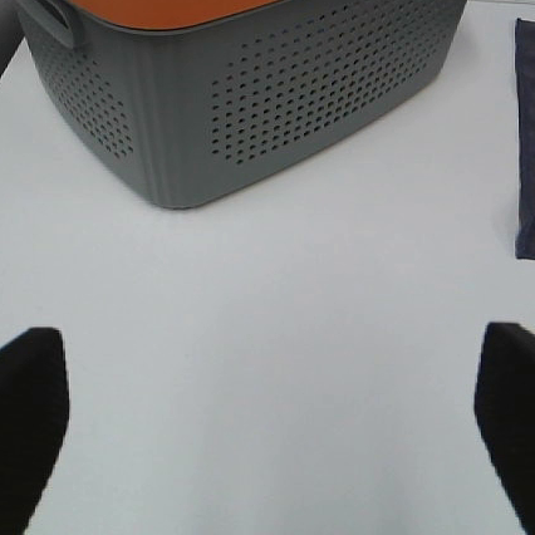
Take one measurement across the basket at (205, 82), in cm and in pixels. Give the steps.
Actual size ≈ 35.2 cm
Edges: (38, 69), (440, 69)
Size in the image = 440 - 38 = 402 px
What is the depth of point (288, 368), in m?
0.390
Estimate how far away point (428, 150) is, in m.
0.533
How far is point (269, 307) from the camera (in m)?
0.420
